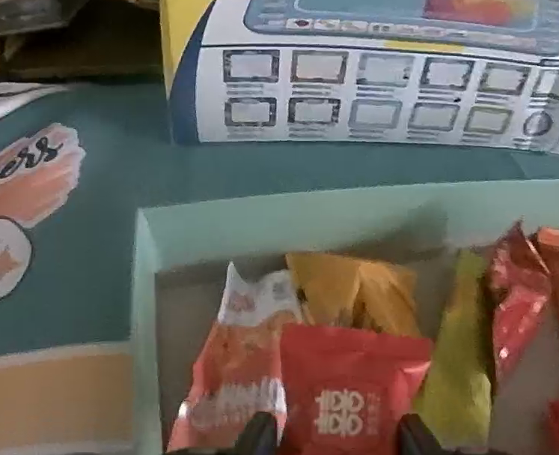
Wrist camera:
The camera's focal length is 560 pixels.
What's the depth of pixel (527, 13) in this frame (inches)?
11.9 in
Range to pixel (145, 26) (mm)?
461 mm
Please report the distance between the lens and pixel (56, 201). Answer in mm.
338 mm
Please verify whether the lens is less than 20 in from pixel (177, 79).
yes
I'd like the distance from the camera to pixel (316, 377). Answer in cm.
14.3 cm
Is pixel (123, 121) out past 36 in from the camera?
no
